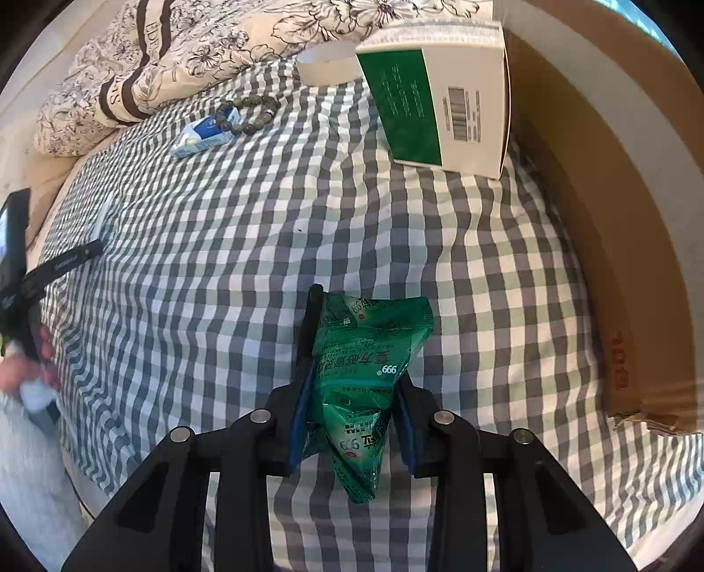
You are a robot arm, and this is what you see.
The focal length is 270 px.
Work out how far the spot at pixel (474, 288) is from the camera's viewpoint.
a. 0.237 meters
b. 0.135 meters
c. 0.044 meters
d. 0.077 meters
b

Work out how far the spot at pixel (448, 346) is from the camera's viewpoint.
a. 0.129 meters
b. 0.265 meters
a

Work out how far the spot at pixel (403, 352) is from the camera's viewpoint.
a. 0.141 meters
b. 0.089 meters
b

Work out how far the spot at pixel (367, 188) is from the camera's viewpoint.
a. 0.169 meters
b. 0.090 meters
a

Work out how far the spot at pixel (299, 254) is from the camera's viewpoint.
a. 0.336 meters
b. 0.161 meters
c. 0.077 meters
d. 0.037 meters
b

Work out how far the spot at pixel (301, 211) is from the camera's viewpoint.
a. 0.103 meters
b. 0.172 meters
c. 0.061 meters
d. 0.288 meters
b

